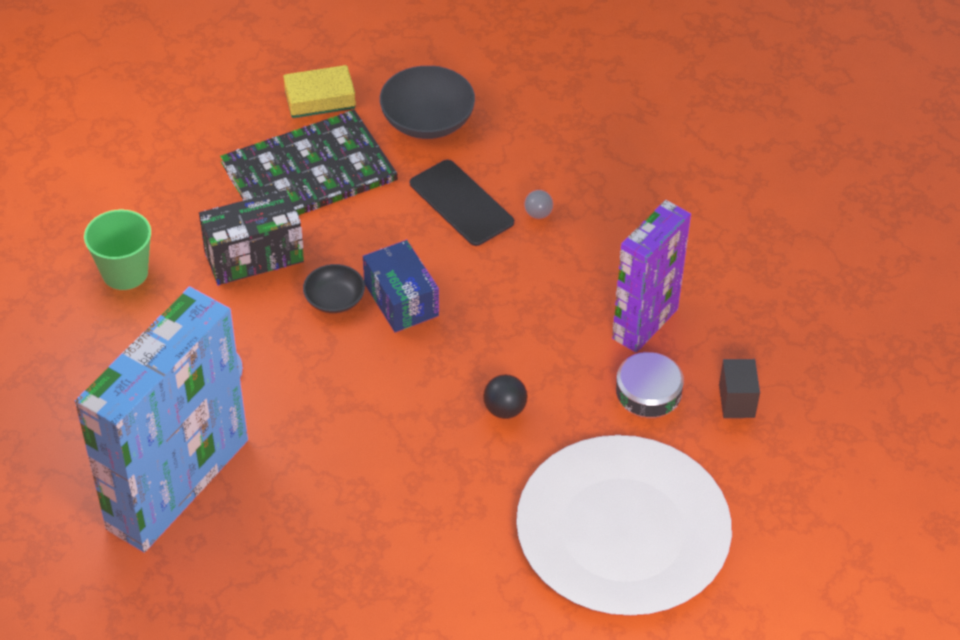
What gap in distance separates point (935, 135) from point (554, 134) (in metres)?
0.550

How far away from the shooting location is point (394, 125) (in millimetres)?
2784

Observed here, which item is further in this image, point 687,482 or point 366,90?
point 366,90

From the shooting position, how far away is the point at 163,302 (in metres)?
2.616

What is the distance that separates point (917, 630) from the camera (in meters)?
2.306

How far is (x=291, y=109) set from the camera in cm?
282.7

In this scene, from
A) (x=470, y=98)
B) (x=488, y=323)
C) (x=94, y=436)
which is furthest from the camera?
(x=470, y=98)

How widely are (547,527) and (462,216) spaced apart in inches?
20.65

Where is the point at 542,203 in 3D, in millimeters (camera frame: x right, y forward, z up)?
(86, 2691, 160)

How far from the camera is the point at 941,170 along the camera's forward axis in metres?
2.789

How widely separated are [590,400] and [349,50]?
73.7 cm

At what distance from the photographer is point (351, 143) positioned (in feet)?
9.158

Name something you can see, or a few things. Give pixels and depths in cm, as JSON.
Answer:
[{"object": "box", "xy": [650, 275], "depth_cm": 246.5}, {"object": "bowl", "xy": [334, 288], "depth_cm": 263.0}]

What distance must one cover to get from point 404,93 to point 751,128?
0.506 m

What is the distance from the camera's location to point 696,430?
98.03 inches

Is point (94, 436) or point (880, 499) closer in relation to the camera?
point (94, 436)

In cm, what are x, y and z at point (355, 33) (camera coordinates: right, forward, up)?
(-18.8, 296.0, 43.2)

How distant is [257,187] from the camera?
8.971ft
